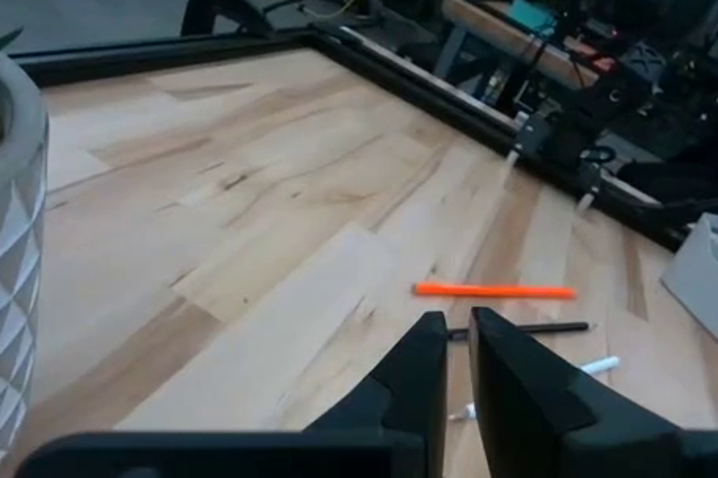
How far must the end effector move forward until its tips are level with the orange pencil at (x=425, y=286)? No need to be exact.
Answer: 0.22 meters.
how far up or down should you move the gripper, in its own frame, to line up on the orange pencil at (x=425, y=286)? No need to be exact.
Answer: Down 0.09 meters.
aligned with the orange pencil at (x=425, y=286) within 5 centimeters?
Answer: nope
